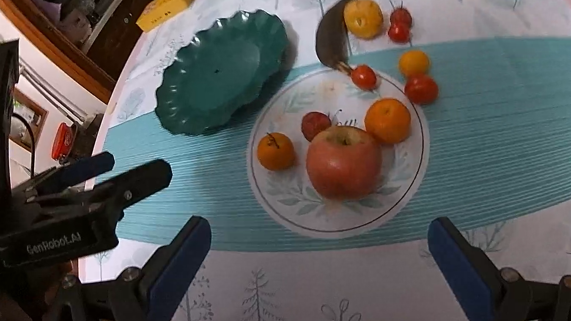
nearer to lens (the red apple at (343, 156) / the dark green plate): red apple
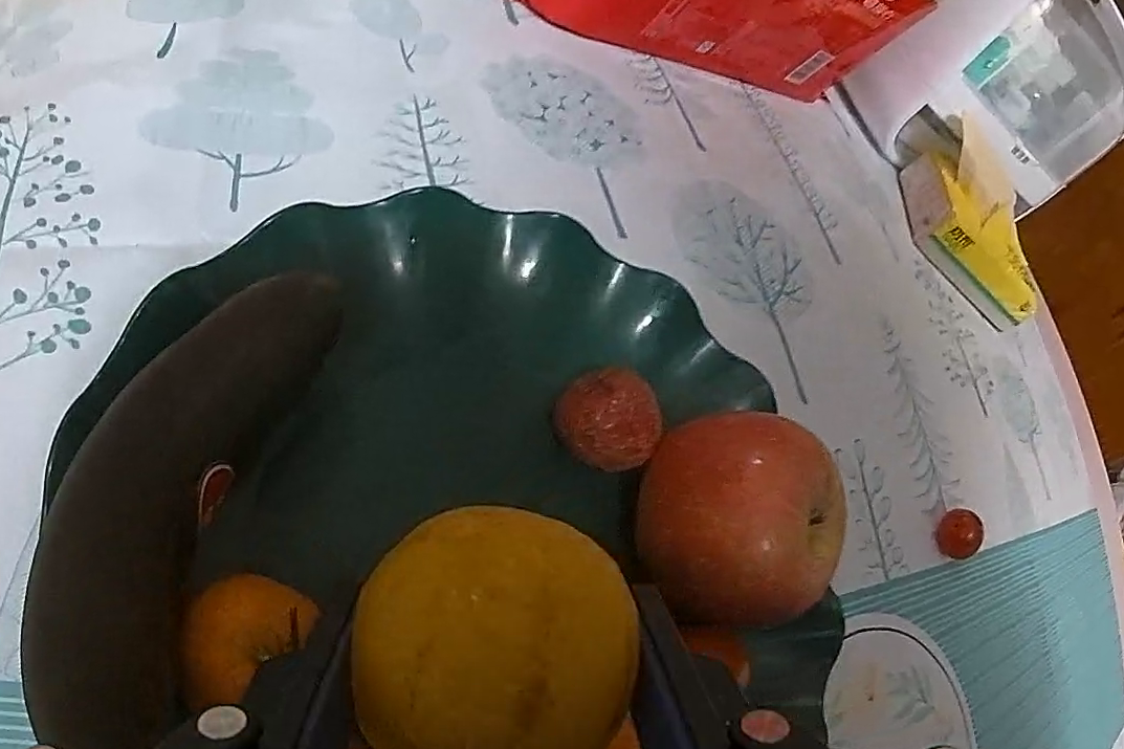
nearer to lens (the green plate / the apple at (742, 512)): apple
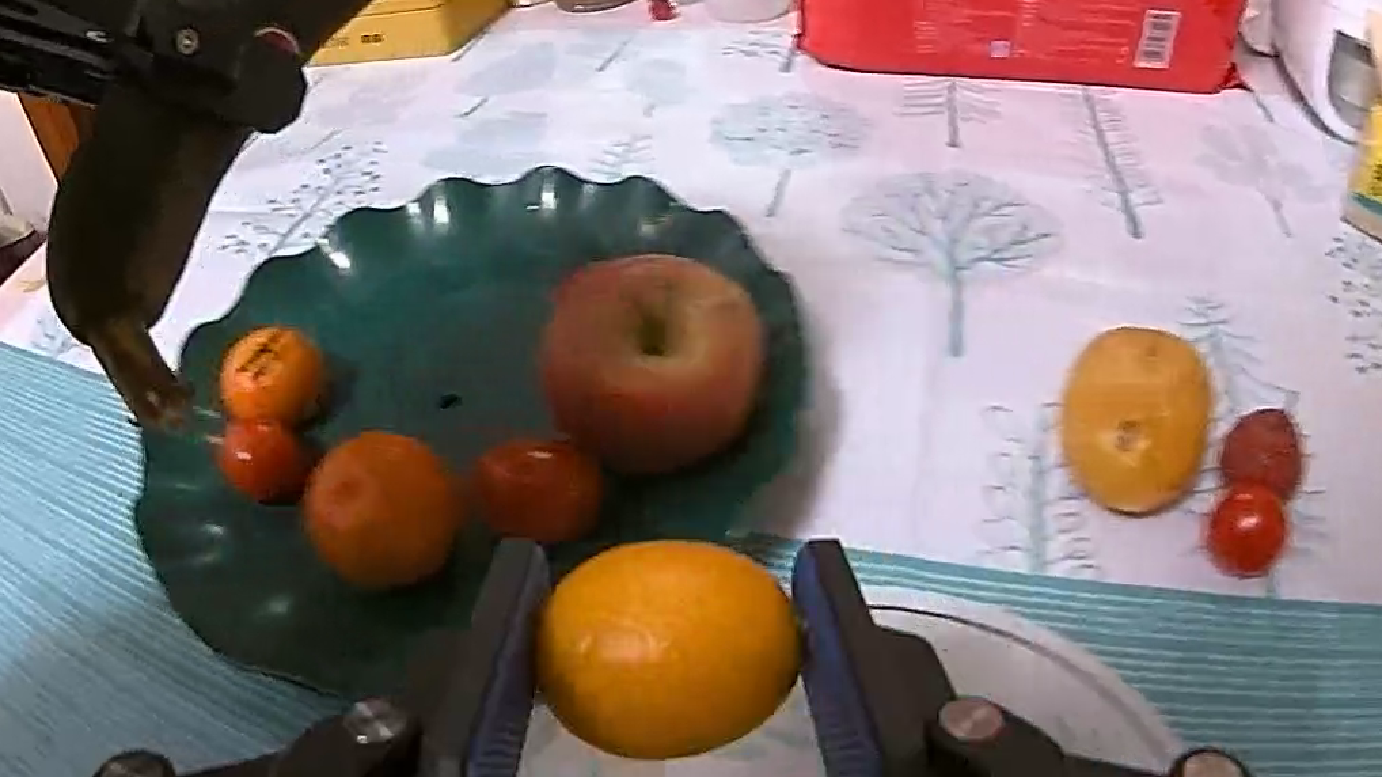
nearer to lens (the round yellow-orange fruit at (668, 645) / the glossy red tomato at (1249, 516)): round yellow-orange fruit
